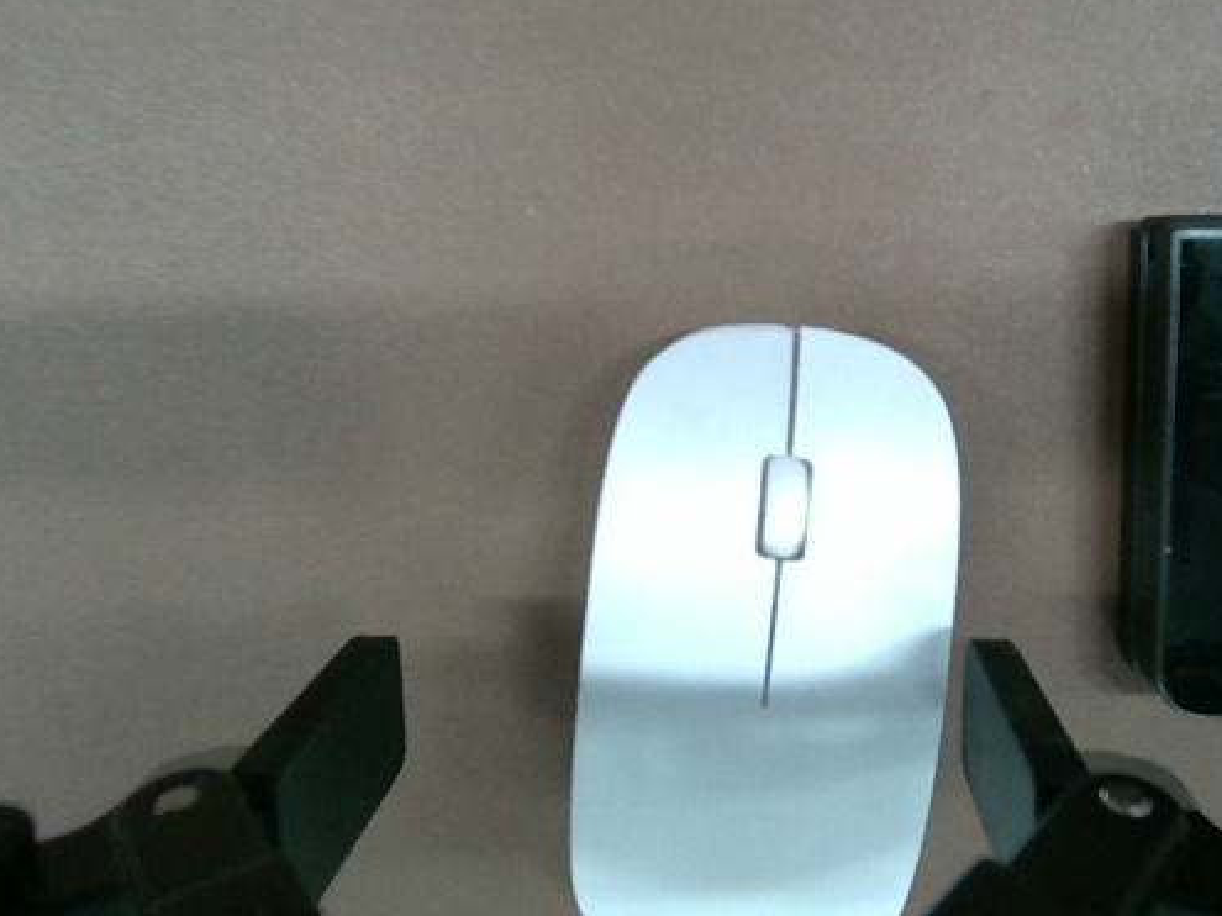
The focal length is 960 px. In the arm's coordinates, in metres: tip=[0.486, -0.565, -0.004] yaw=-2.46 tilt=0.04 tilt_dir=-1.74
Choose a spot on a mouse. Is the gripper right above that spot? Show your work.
Mouse: pixel (766, 653)
Going straight down, the gripper lands at: (683, 695)
Error right in the picture ≈ 0.014 m
Error up in the picture ≈ 0.016 m
Picture right, in the arm's axes = (cos(yaw), sin(yaw)) = (cos(-2.46), sin(-2.46)) = (-0.777, -0.630)
Picture up, in the arm's axes = (-sin(yaw), cos(yaw)) = (0.630, -0.777)
Move = error right · picture right + error up · picture up = 0.014 · (-0.777, -0.630) + 0.016 · (0.630, -0.777) = (-0.001, -0.021) m
Target = tip + move = (0.486, -0.565) + (-0.001, -0.021) = (0.485, -0.586) m
Length of the move = √((-0.001)² + (-0.021)²) = 0.021 m
Lined up (within 0.02 m)? 0.021 ≥ 0.02, so no
